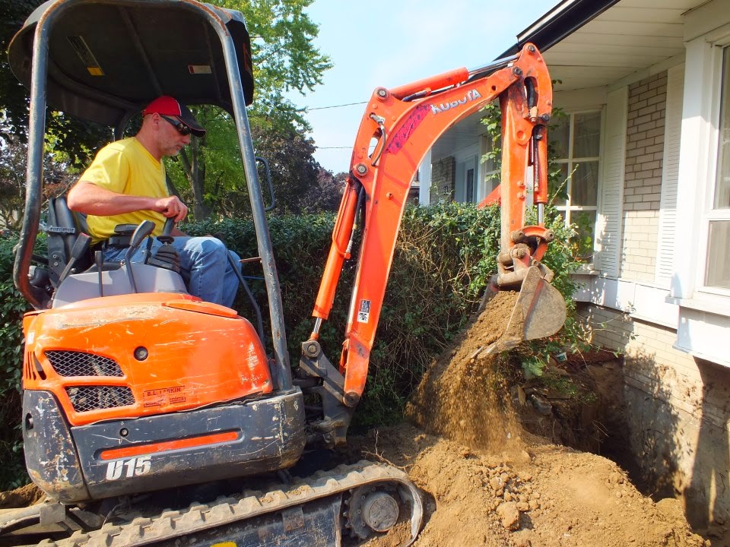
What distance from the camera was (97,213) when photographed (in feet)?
8.40

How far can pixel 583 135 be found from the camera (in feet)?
21.6

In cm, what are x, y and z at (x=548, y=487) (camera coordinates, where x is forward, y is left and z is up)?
(332, -122, -143)

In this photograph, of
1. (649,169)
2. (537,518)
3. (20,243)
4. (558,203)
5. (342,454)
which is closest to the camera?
(20,243)

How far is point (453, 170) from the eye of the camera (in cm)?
1189

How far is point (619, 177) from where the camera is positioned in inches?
234

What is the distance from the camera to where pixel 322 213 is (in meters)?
5.11

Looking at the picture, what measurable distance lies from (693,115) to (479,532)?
372 cm

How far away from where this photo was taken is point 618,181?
596 centimetres

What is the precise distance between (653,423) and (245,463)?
4.29 m

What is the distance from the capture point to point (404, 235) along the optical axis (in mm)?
4570

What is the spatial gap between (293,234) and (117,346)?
7.08 feet

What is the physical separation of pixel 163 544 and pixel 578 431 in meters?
4.19

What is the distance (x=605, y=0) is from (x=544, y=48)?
0.96m

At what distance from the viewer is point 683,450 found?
4594mm

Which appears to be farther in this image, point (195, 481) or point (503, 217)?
point (503, 217)

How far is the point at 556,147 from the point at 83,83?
18.3 ft

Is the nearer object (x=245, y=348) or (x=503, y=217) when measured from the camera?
(x=245, y=348)

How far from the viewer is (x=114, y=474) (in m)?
2.36

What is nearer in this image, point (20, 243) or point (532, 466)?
point (20, 243)

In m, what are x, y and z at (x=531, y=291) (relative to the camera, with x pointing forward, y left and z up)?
(3.10, -1.03, -0.11)

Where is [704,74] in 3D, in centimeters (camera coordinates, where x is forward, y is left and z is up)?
(410, -279, 163)

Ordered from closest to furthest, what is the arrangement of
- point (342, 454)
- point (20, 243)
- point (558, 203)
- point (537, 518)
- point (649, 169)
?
point (20, 243) → point (537, 518) → point (342, 454) → point (649, 169) → point (558, 203)
